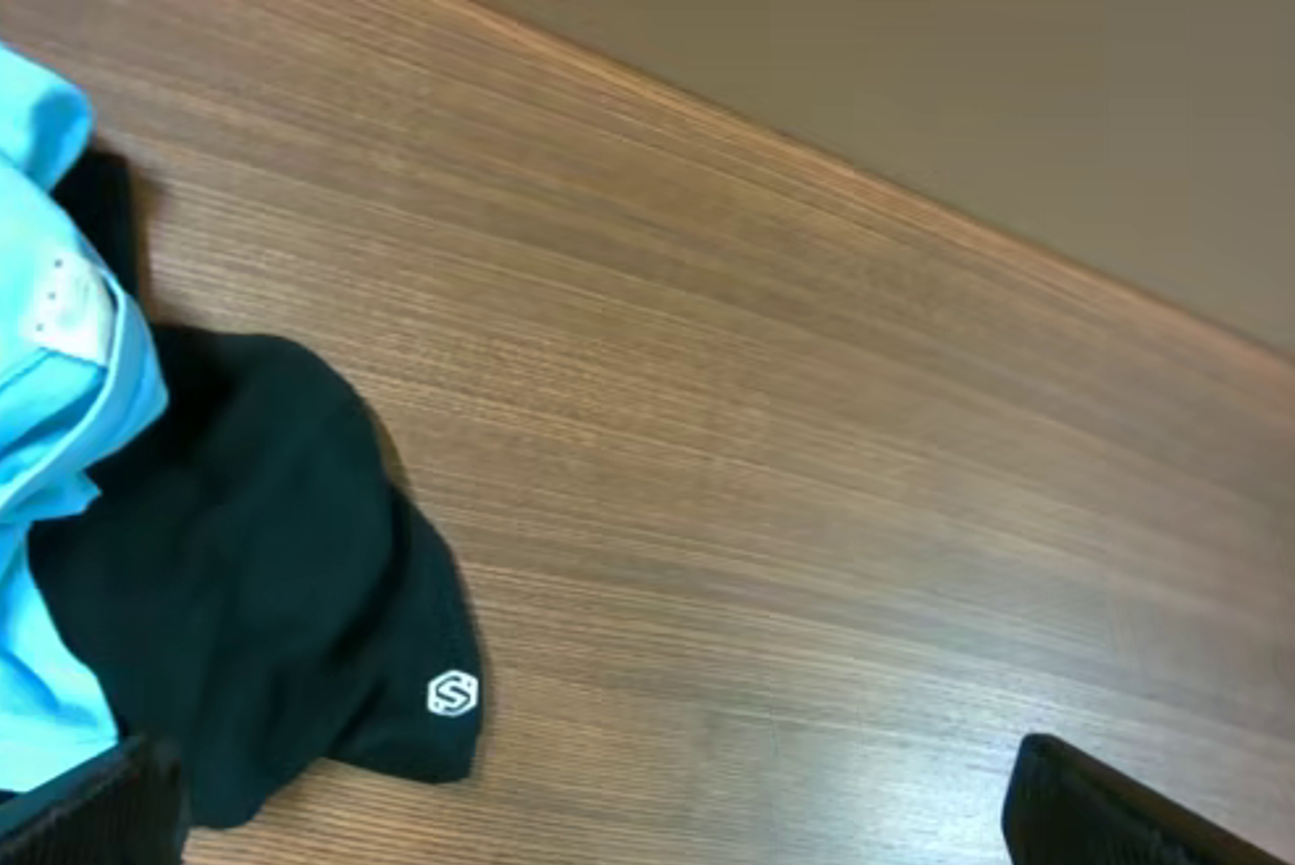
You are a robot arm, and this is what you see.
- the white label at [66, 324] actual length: 1.0 inches
